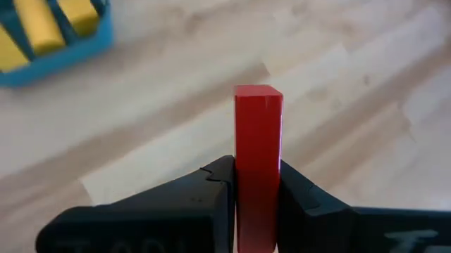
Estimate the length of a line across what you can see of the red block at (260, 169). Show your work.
Real size: about 1.6 cm
Edges: (236, 169), (280, 169)
Apparent size = 280 - 236 = 44 px
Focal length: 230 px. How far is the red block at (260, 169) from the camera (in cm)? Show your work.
Distance = focal length * real size / apparent size = 230 * 1.6 / 44 = 8.4 cm
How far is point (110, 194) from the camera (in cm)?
24.9
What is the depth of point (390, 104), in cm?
37.4
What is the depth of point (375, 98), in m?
0.369
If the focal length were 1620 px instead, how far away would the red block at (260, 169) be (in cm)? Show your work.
Distance = focal length * real size / apparent size = 1620 * 1.6 / 44 = 58.9 cm
